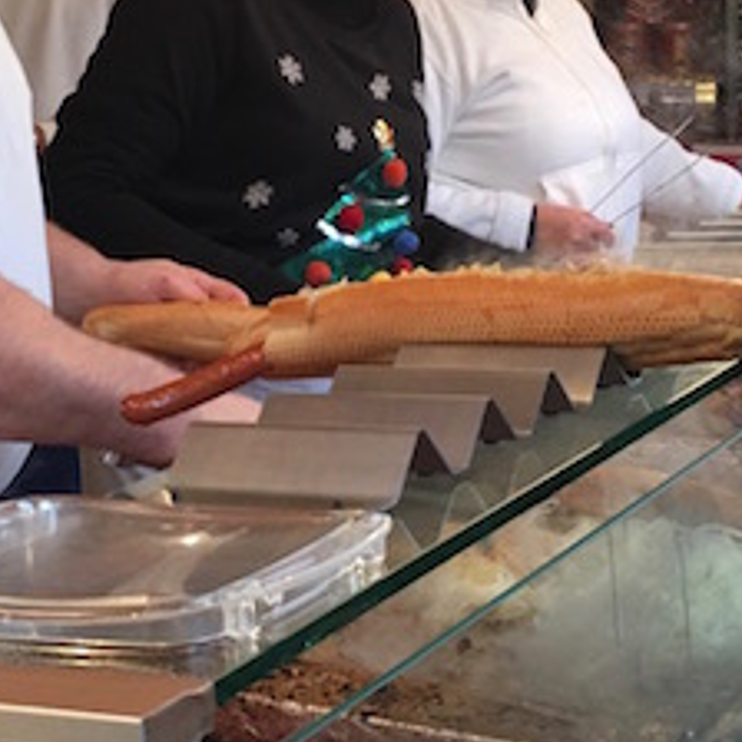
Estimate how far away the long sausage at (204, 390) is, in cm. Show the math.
Opposite edges: (125, 419), (266, 357)
Real size ≈ 11.4 cm
Apparent size = sqrt((266 - 125)^2 + (419 - 357)^2) = 154 px
Focal length ≈ 2070 px
Distance = focal length * real size / apparent size = 2070 * 11.4 / 154 = 153.2 cm
